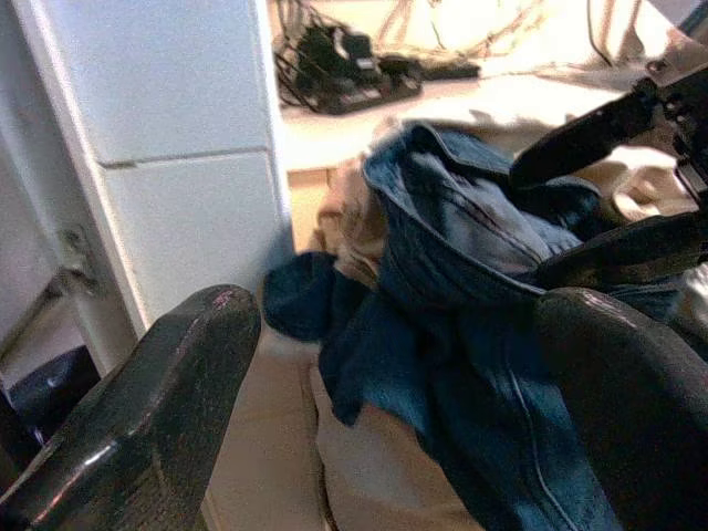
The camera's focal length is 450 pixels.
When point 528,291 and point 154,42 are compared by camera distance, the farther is point 154,42.
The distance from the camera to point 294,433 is 47.0 cm.
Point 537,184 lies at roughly 27.0 cm from the camera.
